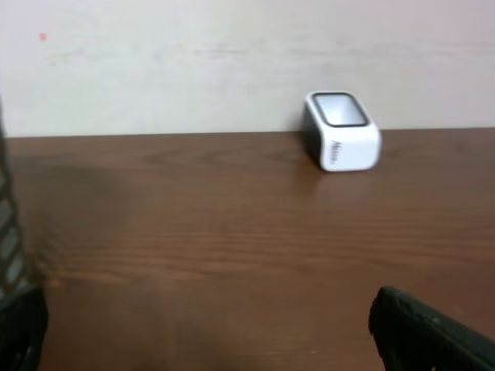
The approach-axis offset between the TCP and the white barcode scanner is 38.7 cm.
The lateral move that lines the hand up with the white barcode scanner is 19.2 cm right.
